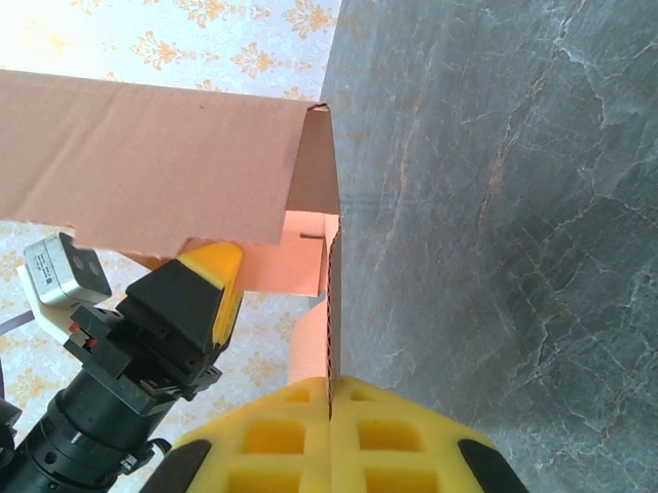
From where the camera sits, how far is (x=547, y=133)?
16.2 centimetres

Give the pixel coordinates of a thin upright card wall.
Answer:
(331, 308)

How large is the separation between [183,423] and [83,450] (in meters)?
0.49

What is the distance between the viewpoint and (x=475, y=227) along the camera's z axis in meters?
0.21

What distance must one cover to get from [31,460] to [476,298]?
0.25m

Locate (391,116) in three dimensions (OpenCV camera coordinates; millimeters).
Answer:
(47, -102, 323)

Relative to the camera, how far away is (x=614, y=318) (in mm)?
135

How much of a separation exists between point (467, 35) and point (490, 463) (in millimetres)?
220

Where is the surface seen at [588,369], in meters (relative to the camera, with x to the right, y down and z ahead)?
(0.093, 0.046, 0.145)

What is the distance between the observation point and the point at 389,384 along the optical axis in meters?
0.34

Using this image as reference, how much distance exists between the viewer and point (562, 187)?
155 millimetres

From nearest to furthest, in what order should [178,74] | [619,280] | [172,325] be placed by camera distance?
[619,280], [172,325], [178,74]

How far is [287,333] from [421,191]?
0.55m

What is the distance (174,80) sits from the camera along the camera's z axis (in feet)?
1.79

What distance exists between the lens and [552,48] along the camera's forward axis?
0.518 ft

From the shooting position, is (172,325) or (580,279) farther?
(172,325)

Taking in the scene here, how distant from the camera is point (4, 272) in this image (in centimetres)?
68.6

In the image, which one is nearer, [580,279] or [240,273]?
[580,279]
